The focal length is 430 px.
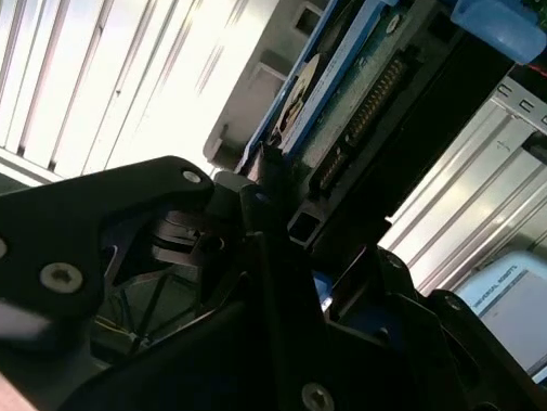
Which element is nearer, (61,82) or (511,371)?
(511,371)

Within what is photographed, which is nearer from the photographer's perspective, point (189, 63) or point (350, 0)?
point (350, 0)

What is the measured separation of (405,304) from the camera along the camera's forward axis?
101 millimetres

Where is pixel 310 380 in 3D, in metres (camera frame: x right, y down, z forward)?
(0.006, 0.027, 0.067)

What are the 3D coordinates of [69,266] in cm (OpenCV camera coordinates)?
(-3.4, 1.0, 7.1)

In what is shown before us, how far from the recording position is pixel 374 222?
126 millimetres

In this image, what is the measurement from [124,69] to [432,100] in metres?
0.448

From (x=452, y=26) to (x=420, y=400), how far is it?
0.084 m

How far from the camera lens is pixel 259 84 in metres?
0.472

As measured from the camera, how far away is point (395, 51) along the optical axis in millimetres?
112

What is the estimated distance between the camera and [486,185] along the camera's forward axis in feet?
1.751

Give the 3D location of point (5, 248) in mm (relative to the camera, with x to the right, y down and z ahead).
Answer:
(-43, 7, 68)

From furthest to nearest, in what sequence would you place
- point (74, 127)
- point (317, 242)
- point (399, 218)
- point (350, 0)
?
point (399, 218), point (74, 127), point (350, 0), point (317, 242)

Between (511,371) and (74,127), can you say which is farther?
(74,127)

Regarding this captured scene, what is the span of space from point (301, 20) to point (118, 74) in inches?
8.55

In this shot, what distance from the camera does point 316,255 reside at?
0.131 metres

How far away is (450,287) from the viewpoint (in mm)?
616

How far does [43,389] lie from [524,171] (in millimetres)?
577

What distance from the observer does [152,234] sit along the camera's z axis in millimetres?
105

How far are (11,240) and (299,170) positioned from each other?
3.54 inches

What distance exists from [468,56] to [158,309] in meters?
1.763

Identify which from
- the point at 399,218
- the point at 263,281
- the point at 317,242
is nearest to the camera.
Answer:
the point at 263,281

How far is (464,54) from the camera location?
10.4 centimetres
